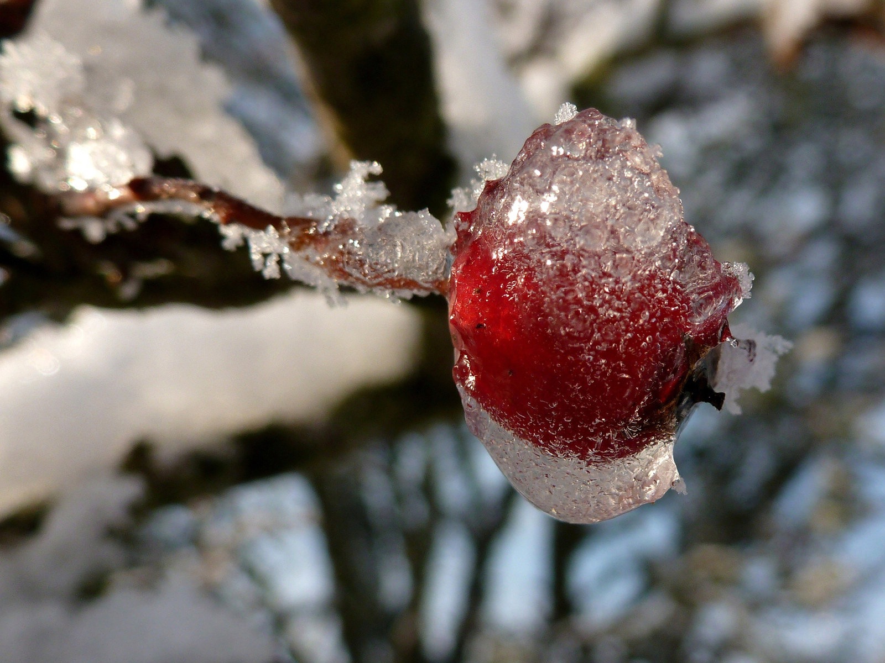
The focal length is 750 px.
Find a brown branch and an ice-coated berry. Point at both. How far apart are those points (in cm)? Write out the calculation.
Brown branch: at (237, 211), depth ≈ 2.8 cm
Ice-coated berry: at (583, 317), depth ≈ 2.4 cm
Gap in the image plane ≈ 1.3 cm
Depth gap = 2.8 - 2.4 = 0.4 cm
Total distance = sqrt(gap in the image plane^2 + depth gap^2) = sqrt(1.3^2 + 0.4^2) = 1.4 cm
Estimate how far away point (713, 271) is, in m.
0.025
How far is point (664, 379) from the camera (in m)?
0.025
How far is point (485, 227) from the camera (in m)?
0.025
